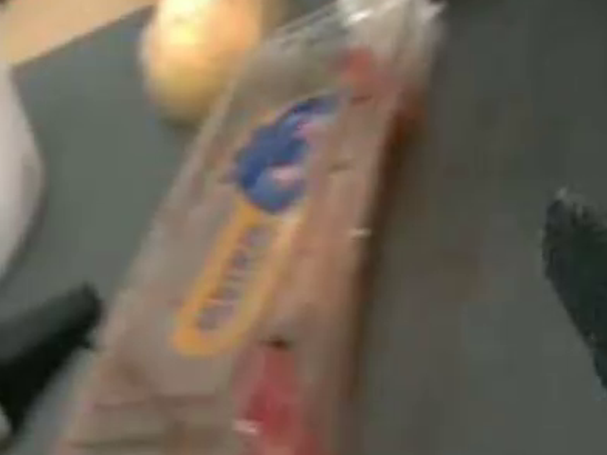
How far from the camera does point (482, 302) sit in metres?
0.268

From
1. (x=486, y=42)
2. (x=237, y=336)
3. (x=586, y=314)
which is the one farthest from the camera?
(x=486, y=42)

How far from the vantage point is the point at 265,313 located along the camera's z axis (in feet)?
0.800

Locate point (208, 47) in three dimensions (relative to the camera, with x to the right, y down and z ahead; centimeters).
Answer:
(-5.4, -7.5, 41.4)

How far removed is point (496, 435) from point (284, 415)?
2.48 inches

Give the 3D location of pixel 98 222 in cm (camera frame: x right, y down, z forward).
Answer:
(-11.9, -0.2, 42.4)

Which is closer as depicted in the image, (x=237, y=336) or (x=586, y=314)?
(x=586, y=314)

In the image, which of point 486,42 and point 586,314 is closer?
point 586,314

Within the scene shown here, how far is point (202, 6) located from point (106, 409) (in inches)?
8.30

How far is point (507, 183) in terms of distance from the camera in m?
0.299

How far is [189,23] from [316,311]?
0.706 ft

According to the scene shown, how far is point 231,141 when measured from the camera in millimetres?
329

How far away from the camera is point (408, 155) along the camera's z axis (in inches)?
13.21

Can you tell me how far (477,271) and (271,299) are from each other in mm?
77

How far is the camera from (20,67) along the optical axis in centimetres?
68.3

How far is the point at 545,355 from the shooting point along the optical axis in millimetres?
244

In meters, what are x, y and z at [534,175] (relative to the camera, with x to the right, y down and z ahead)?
(0.082, -0.014, 0.294)

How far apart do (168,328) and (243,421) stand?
0.181ft

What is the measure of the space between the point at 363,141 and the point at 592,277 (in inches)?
6.55

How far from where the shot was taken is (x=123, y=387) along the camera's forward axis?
0.259 metres

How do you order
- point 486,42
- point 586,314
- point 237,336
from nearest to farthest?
point 586,314
point 237,336
point 486,42

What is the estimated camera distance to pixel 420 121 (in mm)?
346
